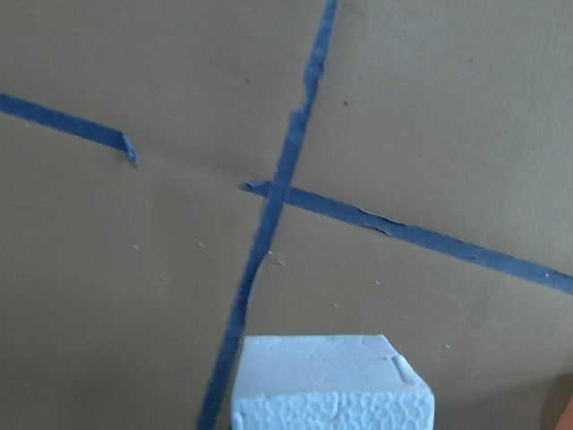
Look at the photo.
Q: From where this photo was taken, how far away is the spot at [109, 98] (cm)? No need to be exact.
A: 23 centimeters
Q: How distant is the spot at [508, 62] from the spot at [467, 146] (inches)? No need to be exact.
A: 2 inches
